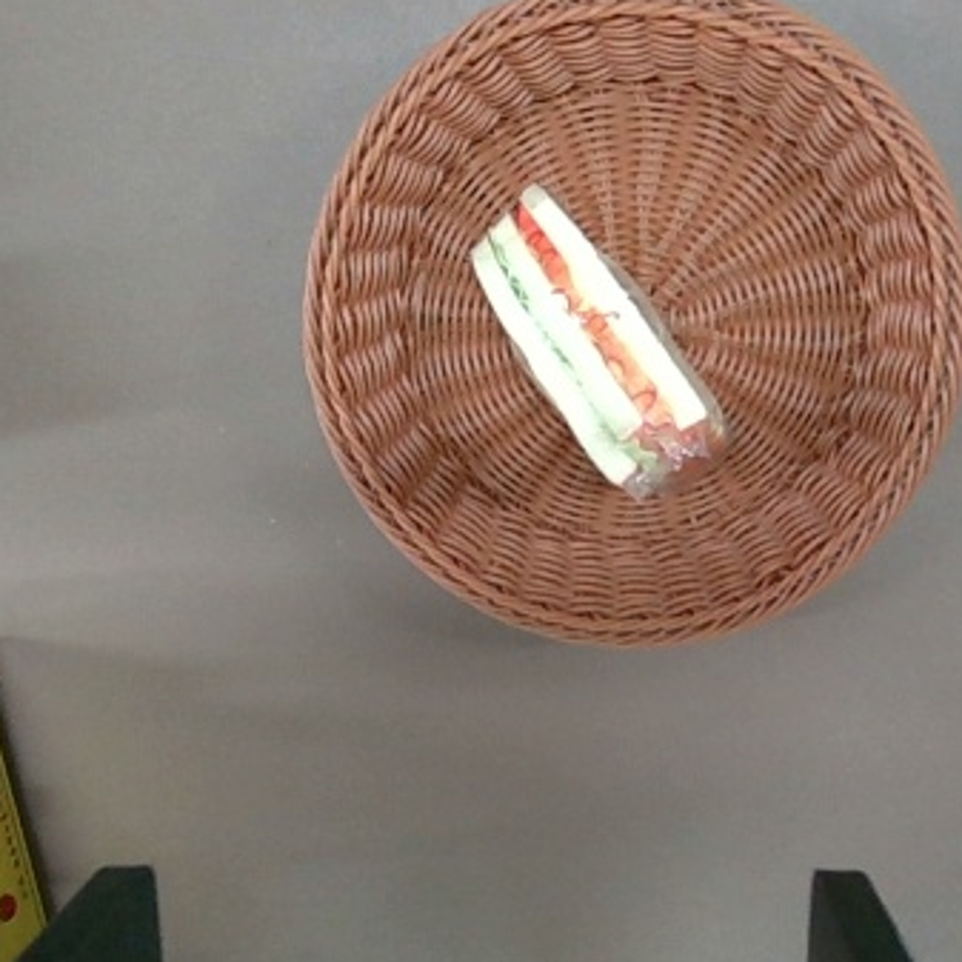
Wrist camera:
Question: I need the offset from my fingertips to the basket at (426, 475) along my own left/right, up/down and forward/back axes. Give it in millimetres. Format: JSON Count right and up and forward as positive.
Answer: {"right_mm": -58, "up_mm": 17, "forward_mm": 381}

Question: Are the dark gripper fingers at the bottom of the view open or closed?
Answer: Open

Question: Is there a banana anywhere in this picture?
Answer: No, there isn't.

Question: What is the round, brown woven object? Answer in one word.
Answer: Basket

